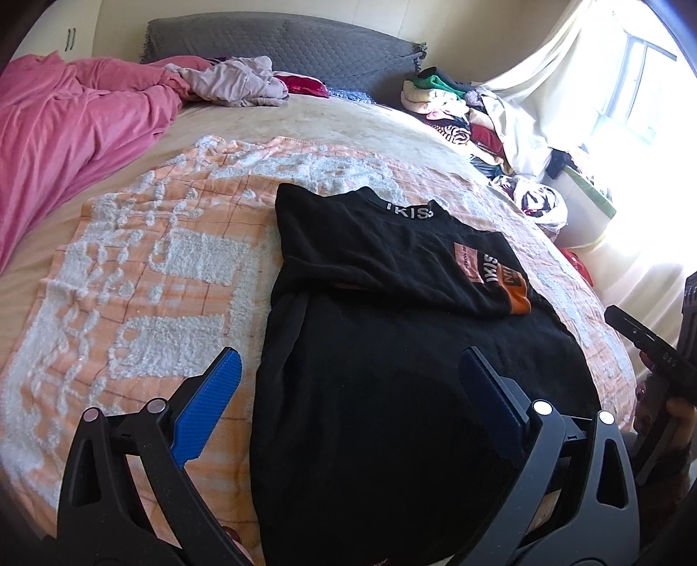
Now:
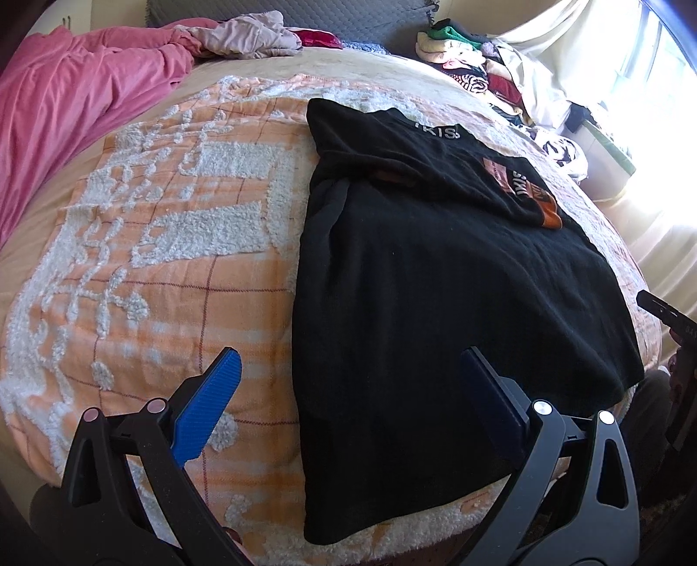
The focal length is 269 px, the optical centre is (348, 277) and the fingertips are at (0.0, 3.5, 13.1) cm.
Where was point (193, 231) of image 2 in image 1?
[162, 342]
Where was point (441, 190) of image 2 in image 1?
[401, 299]
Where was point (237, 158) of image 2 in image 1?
[204, 255]
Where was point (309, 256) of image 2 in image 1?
[263, 393]
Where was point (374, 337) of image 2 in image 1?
[319, 466]
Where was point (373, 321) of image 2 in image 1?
[318, 454]
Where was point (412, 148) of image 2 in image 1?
[377, 247]
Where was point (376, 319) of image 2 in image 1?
[322, 451]
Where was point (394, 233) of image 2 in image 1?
[346, 364]
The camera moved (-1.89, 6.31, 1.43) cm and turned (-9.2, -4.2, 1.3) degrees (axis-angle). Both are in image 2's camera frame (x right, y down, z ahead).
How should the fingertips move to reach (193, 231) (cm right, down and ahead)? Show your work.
In image 1: (162, 342)
Lens distortion: too large to triangulate
Depth by eye ≈ 18.4 cm
Right of the camera ≈ -12.1 cm
Down from the camera ≈ -3.6 cm
Offset = (right, down, depth) - fingertips = (-12.1, -3.6, 18.4) - (0.0, 3.5, 13.1) = (-12.1, -7.1, 5.3) cm
Between the fingers? no
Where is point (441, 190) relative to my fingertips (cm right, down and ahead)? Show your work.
In image 1: (401, 299)
Lens distortion: too large to triangulate
Depth by eye ≈ 24.2 cm
Right of the camera ≈ 9.1 cm
Down from the camera ≈ -8.5 cm
Offset = (right, down, depth) - fingertips = (9.1, -8.5, 24.2) - (0.0, 3.5, 13.1) = (9.1, -12.0, 11.1) cm
Between the fingers? no
